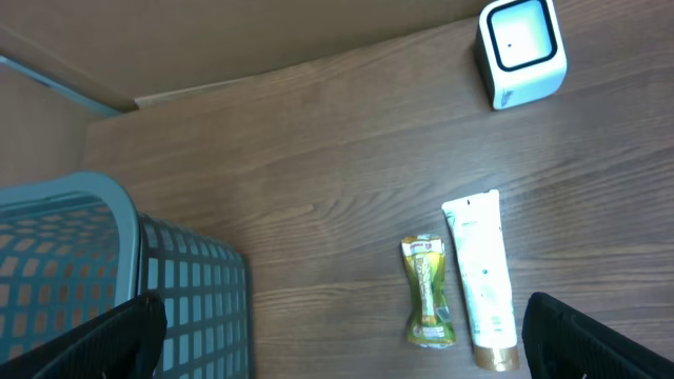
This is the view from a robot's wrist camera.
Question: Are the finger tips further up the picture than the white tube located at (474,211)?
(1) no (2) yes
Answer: (1) no

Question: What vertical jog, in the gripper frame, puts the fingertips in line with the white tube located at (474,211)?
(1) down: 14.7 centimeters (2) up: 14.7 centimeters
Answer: (1) down: 14.7 centimeters

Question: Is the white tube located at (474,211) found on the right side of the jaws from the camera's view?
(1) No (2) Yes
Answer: (2) Yes

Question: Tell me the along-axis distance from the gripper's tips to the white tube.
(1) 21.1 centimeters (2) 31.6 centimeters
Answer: (2) 31.6 centimeters

